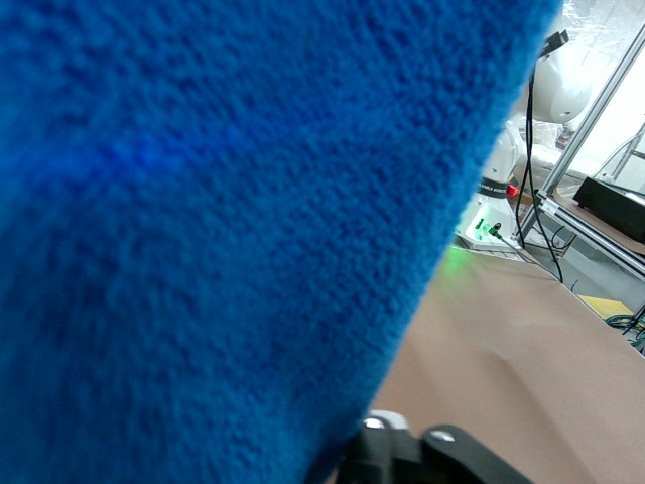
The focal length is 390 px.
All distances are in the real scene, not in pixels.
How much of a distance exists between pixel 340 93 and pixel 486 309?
659 mm

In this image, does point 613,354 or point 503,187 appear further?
point 503,187

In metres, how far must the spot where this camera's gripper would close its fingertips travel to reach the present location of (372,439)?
0.06

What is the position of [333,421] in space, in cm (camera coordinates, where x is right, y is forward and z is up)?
(0.2, 10.3, -4.6)

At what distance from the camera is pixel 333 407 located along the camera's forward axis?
10.1 centimetres

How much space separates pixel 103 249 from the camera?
69 mm

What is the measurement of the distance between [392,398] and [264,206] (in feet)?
1.29

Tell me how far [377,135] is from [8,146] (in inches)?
2.58

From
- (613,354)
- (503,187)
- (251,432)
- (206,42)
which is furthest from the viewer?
(503,187)

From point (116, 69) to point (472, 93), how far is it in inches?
2.61

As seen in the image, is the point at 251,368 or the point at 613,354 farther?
the point at 613,354

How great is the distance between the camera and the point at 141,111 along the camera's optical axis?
68 millimetres

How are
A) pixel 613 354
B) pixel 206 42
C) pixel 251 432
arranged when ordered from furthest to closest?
1. pixel 613 354
2. pixel 251 432
3. pixel 206 42

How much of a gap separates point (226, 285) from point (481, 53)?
6.8 centimetres

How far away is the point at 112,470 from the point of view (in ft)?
0.25

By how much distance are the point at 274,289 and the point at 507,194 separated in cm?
105.2

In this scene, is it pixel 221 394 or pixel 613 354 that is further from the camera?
pixel 613 354

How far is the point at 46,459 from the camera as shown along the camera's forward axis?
7.4 centimetres

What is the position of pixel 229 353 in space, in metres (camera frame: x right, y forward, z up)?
(-0.020, 0.082, -0.023)

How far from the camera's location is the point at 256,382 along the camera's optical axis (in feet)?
0.29

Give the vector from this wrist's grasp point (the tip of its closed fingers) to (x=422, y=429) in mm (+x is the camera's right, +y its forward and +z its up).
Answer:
(110, 234, -125)

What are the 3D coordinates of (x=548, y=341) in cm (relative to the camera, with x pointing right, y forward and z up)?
(36.3, 63.0, -15.4)

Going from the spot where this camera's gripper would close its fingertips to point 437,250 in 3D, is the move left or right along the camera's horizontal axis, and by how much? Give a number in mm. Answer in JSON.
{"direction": "right", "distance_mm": 36}

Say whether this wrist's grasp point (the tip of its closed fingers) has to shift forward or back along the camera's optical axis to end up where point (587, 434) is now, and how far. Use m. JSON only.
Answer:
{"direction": "forward", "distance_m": 0.302}

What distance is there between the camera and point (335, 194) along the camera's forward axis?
82 millimetres

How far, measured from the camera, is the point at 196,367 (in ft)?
0.26

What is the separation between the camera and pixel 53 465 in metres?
0.07
